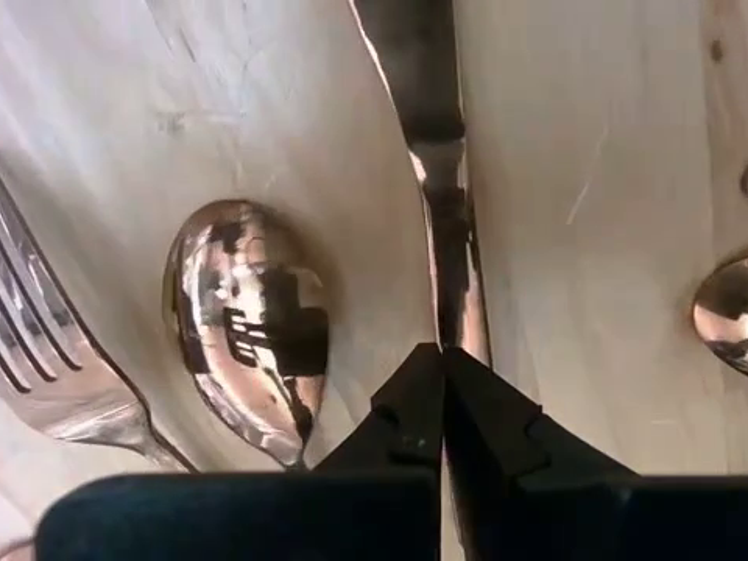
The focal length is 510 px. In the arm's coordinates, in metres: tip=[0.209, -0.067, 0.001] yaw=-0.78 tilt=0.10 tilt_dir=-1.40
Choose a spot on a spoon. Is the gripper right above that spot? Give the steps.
Spoon: pixel (248, 334)
Where the gripper would land: (446, 351)
Offset right in the image ≈ -0.042 m
Offset up in the image ≈ 0.012 m
Image right, in the arm's axes = (cos(yaw), sin(yaw)) = (cos(-0.78), sin(-0.78)) = (0.711, -0.703)
Image up, in the arm's axes = (-sin(yaw), cos(yaw)) = (0.703, 0.711)
Move = offset right * image right + offset up * image up = -0.042 * (0.711, -0.703) + 0.012 * (0.703, 0.711) = (-0.021, 0.038) m
Goal = tip + move = (0.209, -0.067) + (-0.021, 0.038) = (0.188, -0.029) m
Length of the move = sqrt((-0.021)^2 + 0.038^2) = 0.043 m
Lined up (within 0.02 m)? 0.043 >= 0.02, so no
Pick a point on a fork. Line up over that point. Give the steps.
Fork: pixel (13, 296)
Where the gripper would land: (446, 351)
Offset right in the image ≈ -0.086 m
Offset up in the image ≈ 0.020 m
Image right, in the arm's axes = (cos(yaw), sin(yaw)) = (cos(-0.78), sin(-0.78)) = (0.711, -0.703)
Image up, in the arm's axes = (-sin(yaw), cos(yaw)) = (0.703, 0.711)
Move = offset right * image right + offset up * image up = -0.086 * (0.711, -0.703) + 0.020 * (0.703, 0.711) = (-0.047, 0.075) m
Goal = tip + move = (0.209, -0.067) + (-0.047, 0.075) = (0.162, 0.008) m
Length of the move = sqrt((-0.047)^2 + 0.075^2) = 0.089 m
Lined up to begin with (within 0.02 m)? 0.089 >= 0.02, so no
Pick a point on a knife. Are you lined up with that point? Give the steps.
Knife: pixel (429, 142)
Where the gripper would land: (446, 351)
Offset right in the image ≈ -0.005 m
Offset up in the image ≈ 0.047 m
Image right, in the arm's axes = (cos(yaw), sin(yaw)) = (cos(-0.78), sin(-0.78)) = (0.711, -0.703)
Image up, in the arm's axes = (-sin(yaw), cos(yaw)) = (0.703, 0.711)
Move = offset right * image right + offset up * image up = -0.005 * (0.711, -0.703) + 0.047 * (0.703, 0.711) = (0.029, 0.037) m
Goal = tip + move = (0.209, -0.067) + (0.029, 0.037) = (0.238, -0.030) m
Length of the move = sqrt(0.029^2 + 0.037^2) = 0.047 m
Lined up (within 0.02 m)? 0.047 >= 0.02, so no
